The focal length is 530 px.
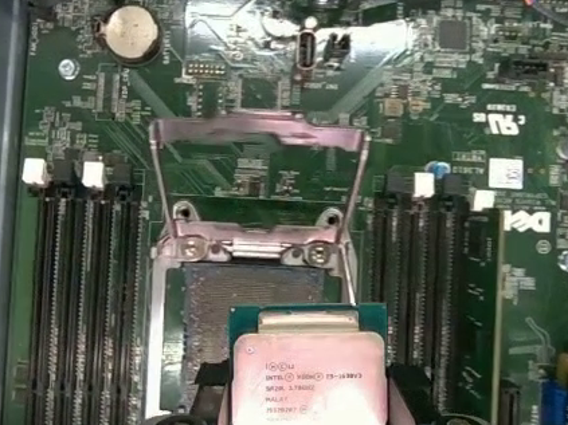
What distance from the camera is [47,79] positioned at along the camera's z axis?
19.8cm

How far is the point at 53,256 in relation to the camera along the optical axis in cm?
19.7

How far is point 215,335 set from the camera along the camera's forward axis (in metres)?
0.199

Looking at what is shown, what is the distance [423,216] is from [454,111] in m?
0.043

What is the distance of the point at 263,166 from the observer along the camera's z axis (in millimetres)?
203

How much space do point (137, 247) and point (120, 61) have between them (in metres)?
0.071

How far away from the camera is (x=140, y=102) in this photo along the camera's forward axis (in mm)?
200

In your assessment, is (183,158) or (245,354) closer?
(245,354)

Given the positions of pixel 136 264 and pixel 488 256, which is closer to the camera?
pixel 488 256

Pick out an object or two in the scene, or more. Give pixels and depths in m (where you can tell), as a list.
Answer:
- cpu [308,410]: 0.146 m
- dark socket [251,303]
- green motherboard [254,81]: 0.202 m

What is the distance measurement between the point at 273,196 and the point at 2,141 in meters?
0.101

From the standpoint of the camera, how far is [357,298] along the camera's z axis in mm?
204

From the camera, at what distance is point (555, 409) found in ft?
0.655

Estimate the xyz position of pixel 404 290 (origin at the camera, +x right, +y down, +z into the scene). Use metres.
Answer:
(0.045, 0.029, 0.202)

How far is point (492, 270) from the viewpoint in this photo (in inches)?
6.99

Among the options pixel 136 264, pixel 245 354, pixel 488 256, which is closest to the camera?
pixel 245 354

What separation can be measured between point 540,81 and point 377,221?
0.282 feet

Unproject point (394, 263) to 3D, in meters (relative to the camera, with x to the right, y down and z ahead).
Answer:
(0.042, 0.019, 0.203)
